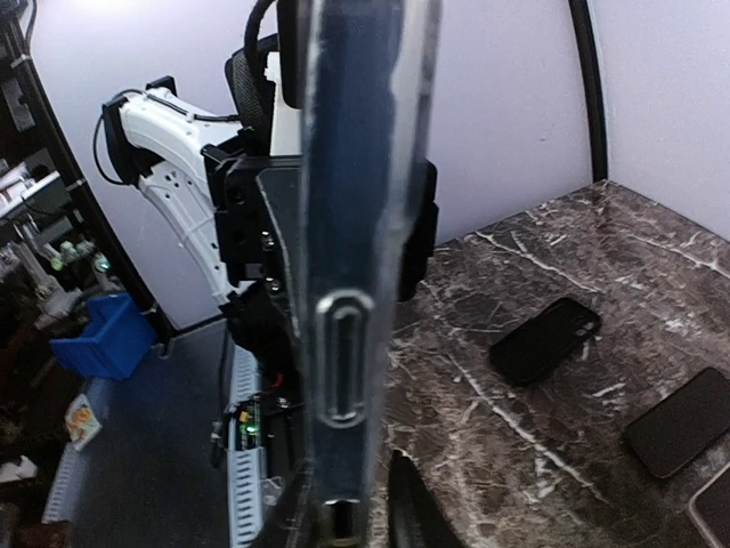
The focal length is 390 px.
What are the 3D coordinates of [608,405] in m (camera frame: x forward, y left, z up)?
(0.343, -0.272, -0.140)

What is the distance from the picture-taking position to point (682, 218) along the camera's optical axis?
1.741 ft

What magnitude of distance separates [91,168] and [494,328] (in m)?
0.703

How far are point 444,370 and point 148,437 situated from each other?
1.473 ft

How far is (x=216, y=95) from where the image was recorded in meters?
0.567

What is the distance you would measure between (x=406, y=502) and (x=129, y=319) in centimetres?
74.8

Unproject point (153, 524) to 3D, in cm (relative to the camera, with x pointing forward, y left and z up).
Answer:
(37.6, 25.2, -31.2)

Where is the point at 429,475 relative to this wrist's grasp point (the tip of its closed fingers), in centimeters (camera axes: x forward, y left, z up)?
(26.5, -7.6, -15.2)

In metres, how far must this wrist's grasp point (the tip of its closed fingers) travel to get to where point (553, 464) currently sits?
0.325

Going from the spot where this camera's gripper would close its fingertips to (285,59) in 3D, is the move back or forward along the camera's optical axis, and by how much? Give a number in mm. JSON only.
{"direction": "forward", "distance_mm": 36}

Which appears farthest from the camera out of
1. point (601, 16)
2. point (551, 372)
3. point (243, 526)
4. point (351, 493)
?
point (601, 16)

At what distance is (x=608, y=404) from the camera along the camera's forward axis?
0.343m

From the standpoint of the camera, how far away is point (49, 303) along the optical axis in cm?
98.2

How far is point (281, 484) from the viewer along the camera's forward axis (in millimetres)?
393

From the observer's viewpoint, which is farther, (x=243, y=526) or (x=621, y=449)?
(x=243, y=526)

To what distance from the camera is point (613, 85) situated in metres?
0.617

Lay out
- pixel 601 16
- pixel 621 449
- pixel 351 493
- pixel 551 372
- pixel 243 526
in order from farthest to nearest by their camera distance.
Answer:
1. pixel 601 16
2. pixel 551 372
3. pixel 243 526
4. pixel 621 449
5. pixel 351 493

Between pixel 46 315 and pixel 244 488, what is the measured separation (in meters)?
1.041

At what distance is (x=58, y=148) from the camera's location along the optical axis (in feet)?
1.704

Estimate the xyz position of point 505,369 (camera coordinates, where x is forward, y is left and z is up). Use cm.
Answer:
(43.1, -17.9, -11.1)

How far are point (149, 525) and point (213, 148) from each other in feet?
1.468

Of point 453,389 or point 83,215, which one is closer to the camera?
point 453,389

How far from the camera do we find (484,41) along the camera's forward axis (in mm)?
608

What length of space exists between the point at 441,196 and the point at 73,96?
0.707 metres

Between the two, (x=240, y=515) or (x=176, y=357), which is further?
(x=176, y=357)

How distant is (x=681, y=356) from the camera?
0.342m

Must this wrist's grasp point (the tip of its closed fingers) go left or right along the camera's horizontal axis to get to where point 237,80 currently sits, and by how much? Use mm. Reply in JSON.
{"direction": "left", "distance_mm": 76}
